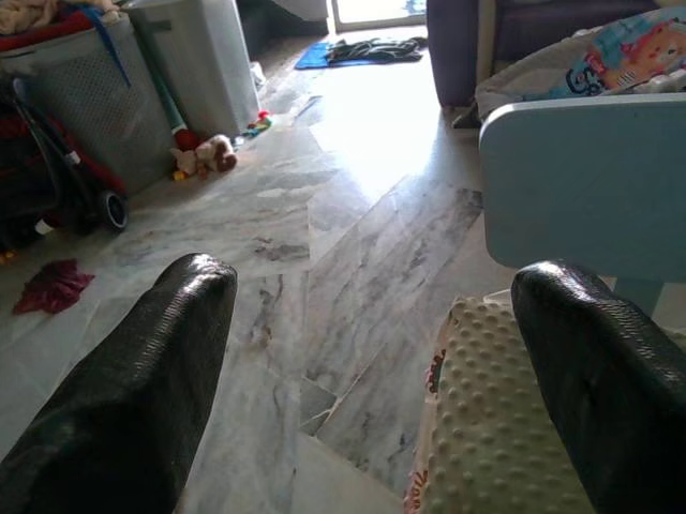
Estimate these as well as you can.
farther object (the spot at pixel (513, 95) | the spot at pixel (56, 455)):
spot at pixel (513, 95)
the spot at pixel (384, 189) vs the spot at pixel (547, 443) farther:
spot at pixel (384, 189)
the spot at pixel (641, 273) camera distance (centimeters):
48.5
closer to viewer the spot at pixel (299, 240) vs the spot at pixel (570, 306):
spot at pixel (570, 306)
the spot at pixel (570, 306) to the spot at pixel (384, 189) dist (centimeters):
141.0
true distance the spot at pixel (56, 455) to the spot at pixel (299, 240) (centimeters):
126.8
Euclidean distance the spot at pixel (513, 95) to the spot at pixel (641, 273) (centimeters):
108.0
